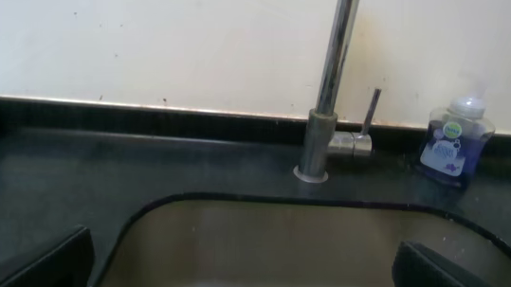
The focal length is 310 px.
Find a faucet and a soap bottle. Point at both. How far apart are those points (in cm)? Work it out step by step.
Faucet: pixel (325, 142), depth ≈ 39.8 cm
Soap bottle: pixel (460, 132), depth ≈ 42.1 cm
Gap in the image plane ≈ 19.2 cm
Depth gap = 42.1 - 39.8 = 2.3 cm
Distance = √(gap in the image plane² + depth gap²) = √(19.2² + 2.3²) = 19.3 cm
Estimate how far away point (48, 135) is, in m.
0.491
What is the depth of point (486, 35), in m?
0.461
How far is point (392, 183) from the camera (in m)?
0.441
